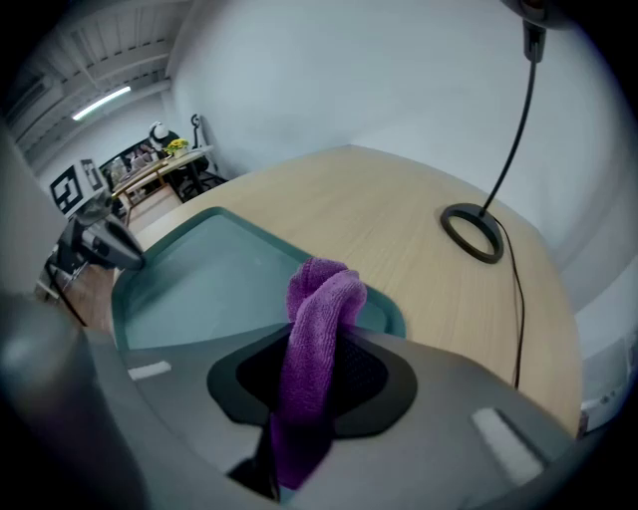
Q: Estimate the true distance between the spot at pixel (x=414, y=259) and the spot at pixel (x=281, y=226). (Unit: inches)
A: approx. 7.8 inches
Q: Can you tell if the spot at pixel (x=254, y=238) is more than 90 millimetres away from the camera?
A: yes
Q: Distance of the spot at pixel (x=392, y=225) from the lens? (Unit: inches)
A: approx. 9.1 inches
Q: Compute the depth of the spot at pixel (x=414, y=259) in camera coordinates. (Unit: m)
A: approx. 0.183 metres
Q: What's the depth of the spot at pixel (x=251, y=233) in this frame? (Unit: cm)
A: approx. 21.4 centimetres
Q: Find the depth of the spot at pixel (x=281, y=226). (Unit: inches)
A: approx. 9.0 inches
